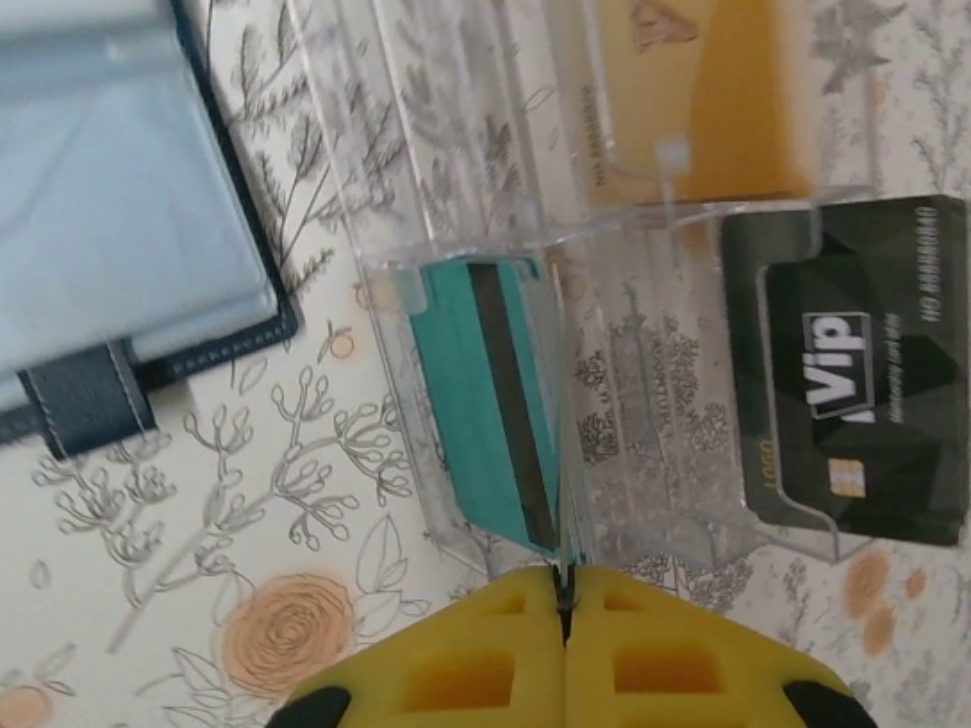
What's the depth of the black card @ [868, 316] in this frame in millimetres? Just the number.
Answer: 168
Test: the black card @ [868, 316] width greater than 100 millimetres? (Y/N)
Answer: N
From the camera, how far is the teal credit card @ [475, 343] in millimetres? Just the number.
Answer: 188
Need depth of the card holder @ [131, 277] from the camera. (Unit: millimetres) Just the number.
Answer: 160
